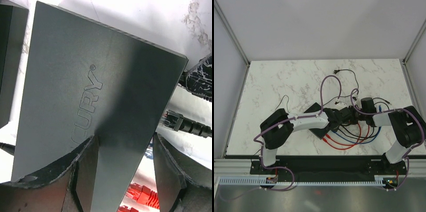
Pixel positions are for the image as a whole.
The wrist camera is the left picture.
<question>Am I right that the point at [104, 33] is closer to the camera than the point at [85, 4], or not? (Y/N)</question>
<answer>Y</answer>
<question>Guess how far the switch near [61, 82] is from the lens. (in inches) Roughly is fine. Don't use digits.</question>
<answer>Six inches</answer>
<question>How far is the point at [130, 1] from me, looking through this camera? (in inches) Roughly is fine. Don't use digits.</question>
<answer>Five inches</answer>
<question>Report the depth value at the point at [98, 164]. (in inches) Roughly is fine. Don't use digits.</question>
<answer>Six inches</answer>
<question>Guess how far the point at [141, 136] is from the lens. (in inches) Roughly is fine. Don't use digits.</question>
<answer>Five inches</answer>
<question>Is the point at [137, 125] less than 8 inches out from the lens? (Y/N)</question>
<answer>Y</answer>
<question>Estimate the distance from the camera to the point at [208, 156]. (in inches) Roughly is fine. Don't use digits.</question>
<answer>Six inches</answer>
